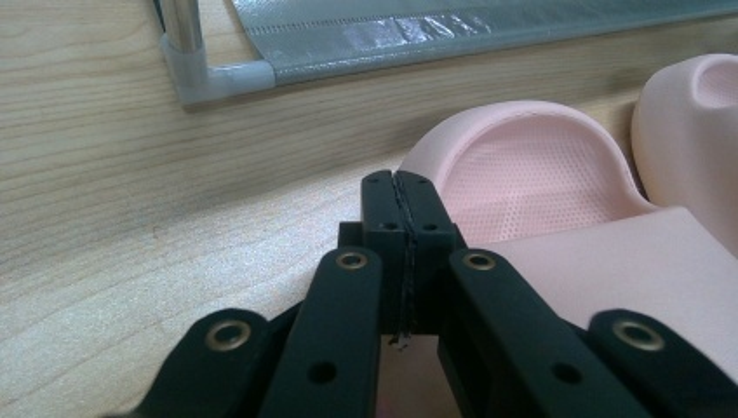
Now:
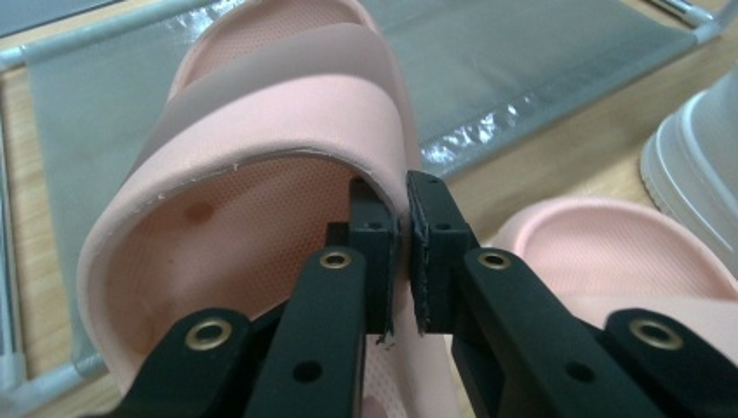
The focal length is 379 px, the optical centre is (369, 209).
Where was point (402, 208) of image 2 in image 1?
moved
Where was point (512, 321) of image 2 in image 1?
on the gripper
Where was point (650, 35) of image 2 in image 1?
out of view
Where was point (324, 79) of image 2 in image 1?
out of view
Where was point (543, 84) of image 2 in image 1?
out of view
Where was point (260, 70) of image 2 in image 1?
out of view
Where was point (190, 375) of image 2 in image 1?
on the gripper
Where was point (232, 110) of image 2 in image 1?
out of view
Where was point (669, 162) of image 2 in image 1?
out of view
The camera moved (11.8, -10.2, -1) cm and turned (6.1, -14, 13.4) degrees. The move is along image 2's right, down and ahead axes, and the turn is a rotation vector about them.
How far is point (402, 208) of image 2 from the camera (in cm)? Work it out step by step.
In image 1: it moved, so can't triangulate
Depth ~ 9.7 cm
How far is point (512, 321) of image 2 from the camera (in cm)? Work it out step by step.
In image 1: it moves with the camera, so can't triangulate
Depth ~ 5.9 cm
